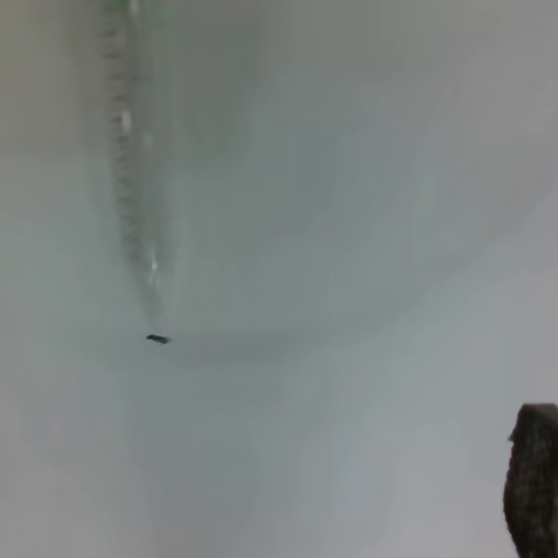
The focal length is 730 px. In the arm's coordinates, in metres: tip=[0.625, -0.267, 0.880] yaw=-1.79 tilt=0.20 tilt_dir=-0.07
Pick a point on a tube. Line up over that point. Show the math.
Tube: pixel (135, 161)
Going straight down, the gripper lands at: (212, 275)
Error right in the image ≈ -0.026 m
Error up in the image ≈ 0.039 m
Image right, in the arm's axes = (cos(yaw), sin(yaw)) = (cos(-1.79), sin(-1.79)) = (-0.217, -0.976)
Image up, in the arm's axes = (-sin(yaw), cos(yaw)) = (0.976, -0.217)
Move = error right * image right + error up * image up = -0.026 * (-0.217, -0.976) + 0.039 * (0.976, -0.217) = (0.044, 0.017) m
New position = tip + move = (0.625, -0.267) + (0.044, 0.017) = (0.669, -0.250) m
Length of the move = sqrt(0.044^2 + 0.017^2) = 0.047 m
Lined up before moving (within 0.02 m)? 0.047 >= 0.02, so no
